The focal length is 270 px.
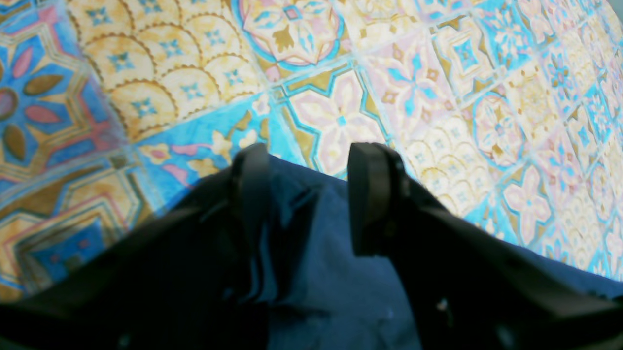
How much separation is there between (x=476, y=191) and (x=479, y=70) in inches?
5.25

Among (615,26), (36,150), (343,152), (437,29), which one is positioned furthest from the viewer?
(615,26)

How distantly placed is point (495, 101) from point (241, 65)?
272mm

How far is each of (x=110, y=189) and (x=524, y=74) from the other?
429mm

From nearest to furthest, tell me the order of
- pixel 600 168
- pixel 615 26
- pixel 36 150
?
pixel 36 150 → pixel 600 168 → pixel 615 26

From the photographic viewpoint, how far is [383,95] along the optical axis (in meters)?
0.228

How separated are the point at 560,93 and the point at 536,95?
0.063 metres

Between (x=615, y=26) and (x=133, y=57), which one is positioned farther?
(x=615, y=26)

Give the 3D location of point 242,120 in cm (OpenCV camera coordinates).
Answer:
(-4.6, -3.6, 17.8)

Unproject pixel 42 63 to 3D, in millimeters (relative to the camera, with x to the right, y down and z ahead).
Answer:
(-141, -58, 141)

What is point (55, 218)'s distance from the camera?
134 mm

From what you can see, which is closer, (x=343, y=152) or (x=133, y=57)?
(x=133, y=57)

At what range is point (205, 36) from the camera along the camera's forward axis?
0.175m

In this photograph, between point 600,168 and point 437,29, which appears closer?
point 437,29

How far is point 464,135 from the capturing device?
0.263 metres

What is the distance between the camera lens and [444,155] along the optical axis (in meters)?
0.248

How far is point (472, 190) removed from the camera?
0.842 feet

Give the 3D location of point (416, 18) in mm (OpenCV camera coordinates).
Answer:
(101, -150, 255)

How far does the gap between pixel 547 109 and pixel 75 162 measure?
0.472m

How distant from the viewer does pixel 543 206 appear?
30.0cm

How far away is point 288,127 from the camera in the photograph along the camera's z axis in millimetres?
190

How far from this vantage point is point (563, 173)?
0.327 metres

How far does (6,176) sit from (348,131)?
0.646 feet
